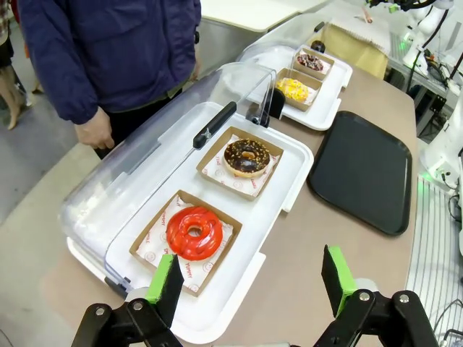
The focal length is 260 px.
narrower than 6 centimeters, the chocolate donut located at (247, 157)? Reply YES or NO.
NO
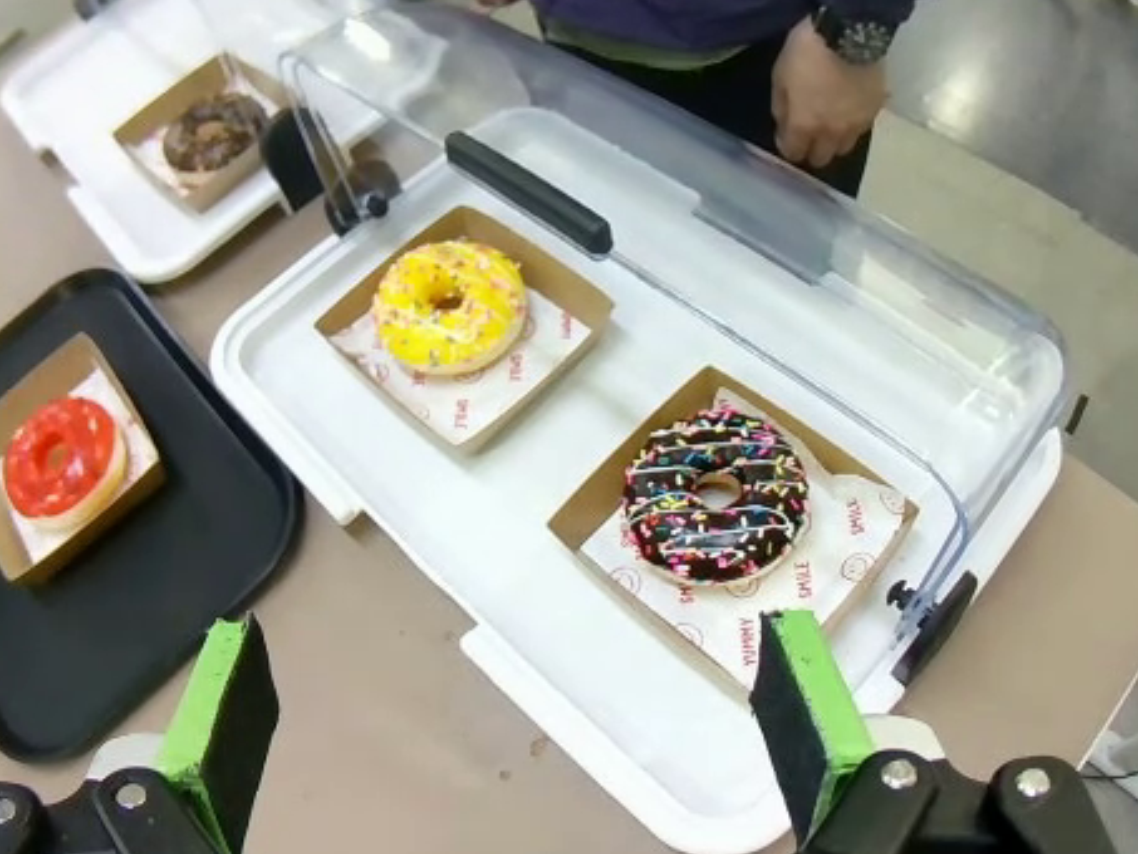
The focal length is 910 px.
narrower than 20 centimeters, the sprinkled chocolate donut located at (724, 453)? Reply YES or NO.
YES
